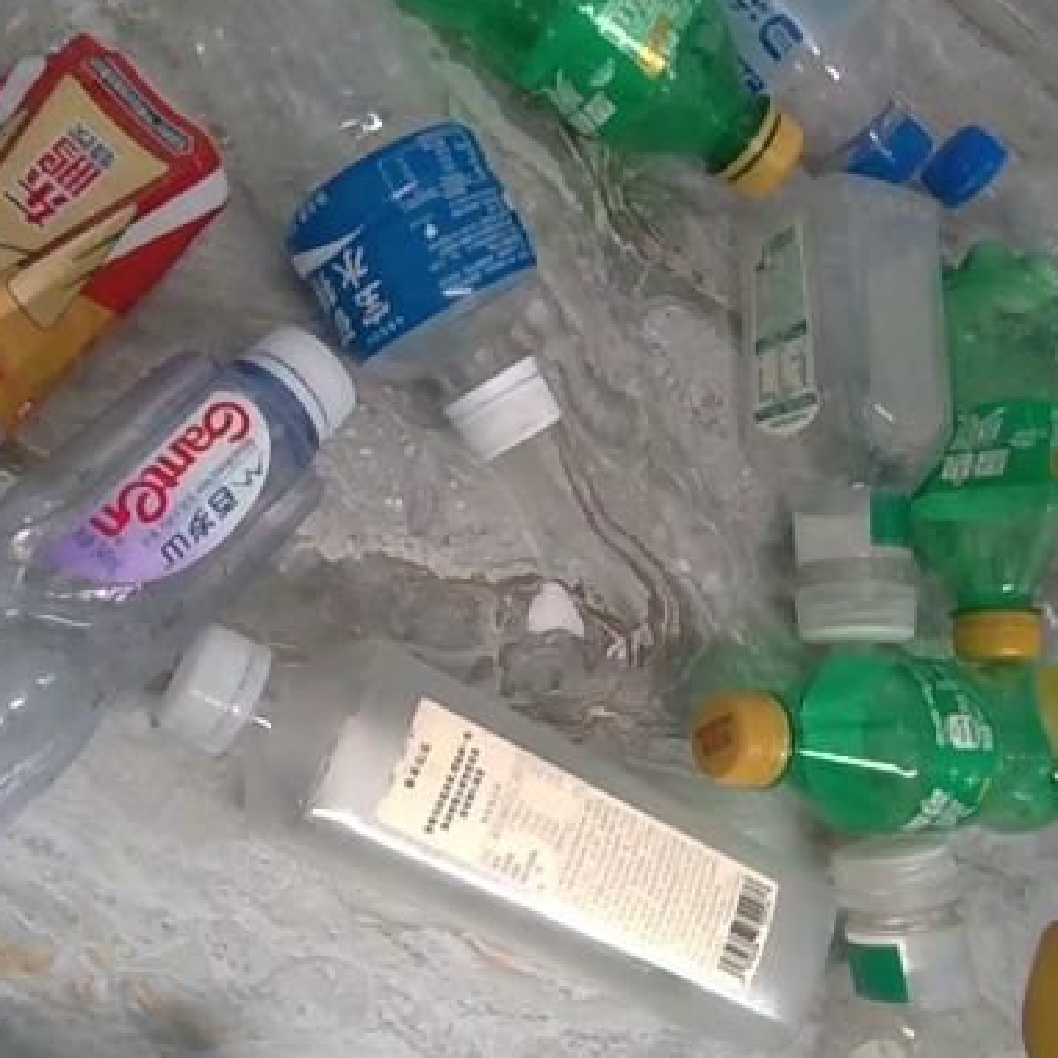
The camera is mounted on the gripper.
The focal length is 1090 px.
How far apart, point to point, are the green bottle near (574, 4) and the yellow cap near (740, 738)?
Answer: ~23.7 centimeters
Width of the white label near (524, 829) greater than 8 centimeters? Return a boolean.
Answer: False
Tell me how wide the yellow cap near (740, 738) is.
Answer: ~3.1 centimeters
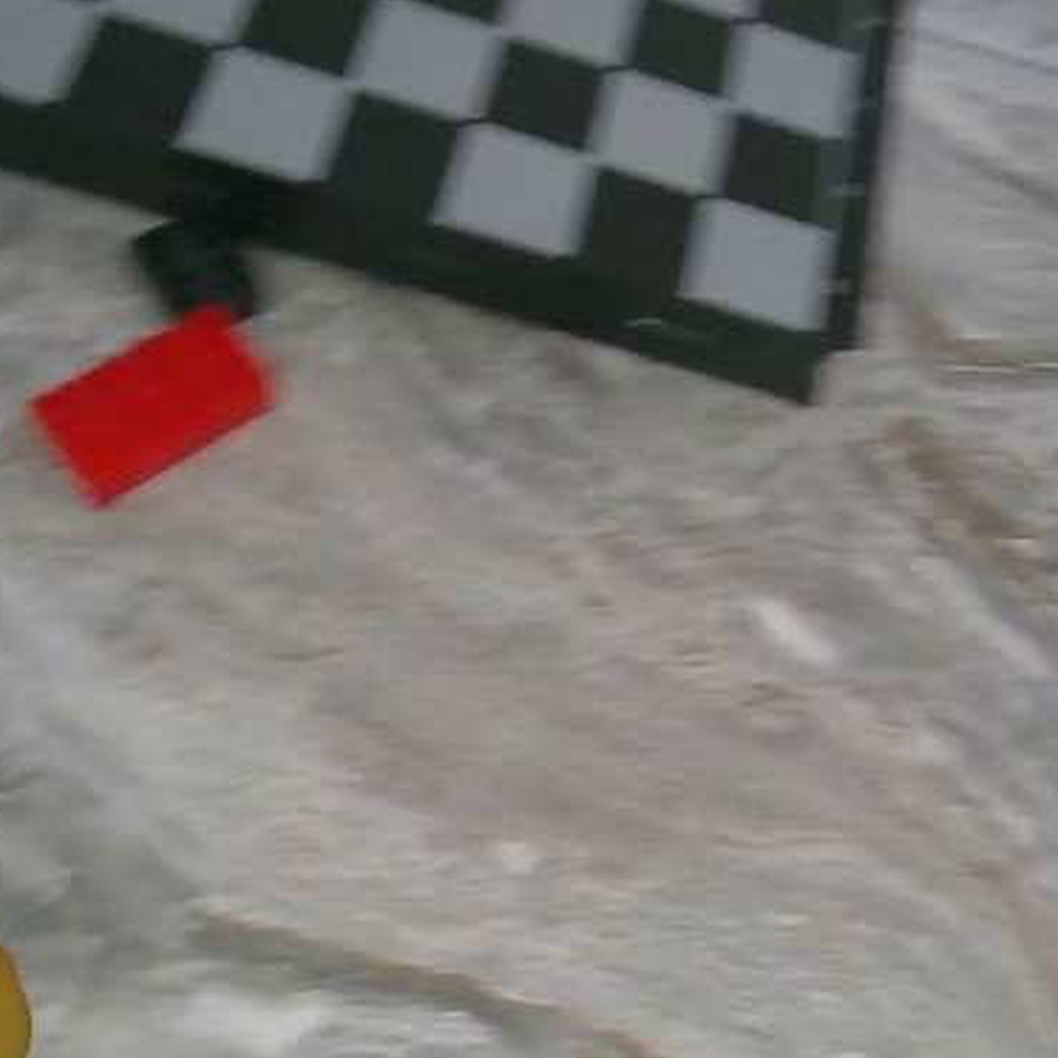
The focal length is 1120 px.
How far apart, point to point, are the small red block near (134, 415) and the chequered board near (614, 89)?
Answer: ~18.8 centimeters
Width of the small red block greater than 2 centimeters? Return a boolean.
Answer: True
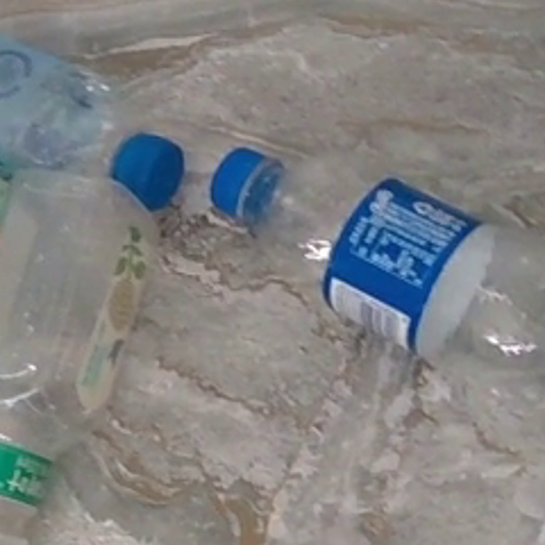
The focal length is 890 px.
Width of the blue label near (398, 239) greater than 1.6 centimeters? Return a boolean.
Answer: True
